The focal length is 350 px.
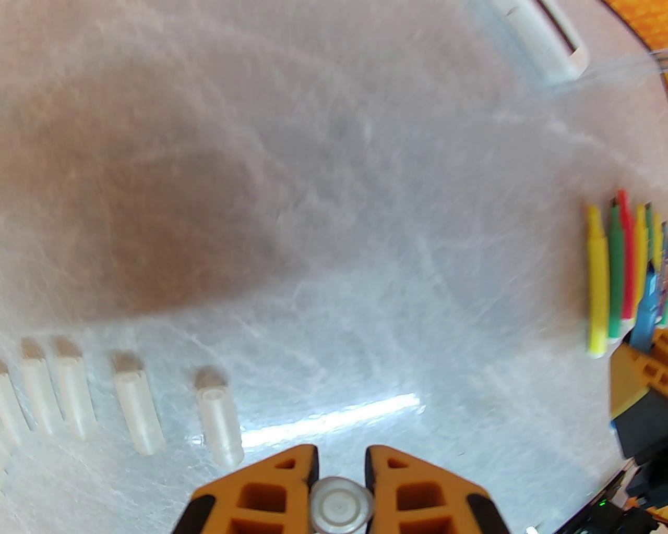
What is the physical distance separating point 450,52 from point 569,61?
0.314 feet

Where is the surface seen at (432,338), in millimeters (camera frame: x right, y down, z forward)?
(50, 29, 171)

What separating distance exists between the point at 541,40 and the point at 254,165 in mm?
202

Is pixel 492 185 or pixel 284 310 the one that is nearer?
pixel 284 310

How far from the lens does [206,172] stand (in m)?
0.130

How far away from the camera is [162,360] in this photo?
134 millimetres

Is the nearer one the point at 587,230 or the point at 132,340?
the point at 132,340

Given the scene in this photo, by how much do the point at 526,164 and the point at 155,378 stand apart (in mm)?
227

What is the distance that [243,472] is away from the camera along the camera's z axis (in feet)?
0.231

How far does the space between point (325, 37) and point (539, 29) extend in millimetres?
146

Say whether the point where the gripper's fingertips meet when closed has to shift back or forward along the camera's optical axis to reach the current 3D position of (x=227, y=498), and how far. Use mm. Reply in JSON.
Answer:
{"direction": "back", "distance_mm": 32}

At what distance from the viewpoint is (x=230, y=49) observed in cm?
12.3

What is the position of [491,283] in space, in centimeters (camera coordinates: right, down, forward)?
(8.7, 0.2, 17.9)

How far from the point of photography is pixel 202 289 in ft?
0.445

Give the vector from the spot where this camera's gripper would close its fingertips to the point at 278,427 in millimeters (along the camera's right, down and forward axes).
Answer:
(-20, 23, 62)

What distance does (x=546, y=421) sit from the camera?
0.722ft

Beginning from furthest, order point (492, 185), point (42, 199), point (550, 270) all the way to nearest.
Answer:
point (550, 270)
point (492, 185)
point (42, 199)

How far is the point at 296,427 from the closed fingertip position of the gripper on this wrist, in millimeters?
70

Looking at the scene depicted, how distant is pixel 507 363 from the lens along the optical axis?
0.192 m

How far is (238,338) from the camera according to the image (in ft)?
0.469

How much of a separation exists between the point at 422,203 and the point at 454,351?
0.079 m

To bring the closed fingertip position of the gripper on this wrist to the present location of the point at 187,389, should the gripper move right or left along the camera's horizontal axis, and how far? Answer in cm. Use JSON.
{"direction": "left", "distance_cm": 5.9}

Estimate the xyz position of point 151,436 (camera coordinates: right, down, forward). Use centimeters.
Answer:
(-8.0, 6.8, 12.7)

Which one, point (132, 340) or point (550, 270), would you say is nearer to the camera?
point (132, 340)

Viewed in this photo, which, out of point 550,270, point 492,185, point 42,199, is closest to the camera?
point 42,199

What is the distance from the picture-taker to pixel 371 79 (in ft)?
0.470

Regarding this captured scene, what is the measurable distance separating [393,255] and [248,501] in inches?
4.74
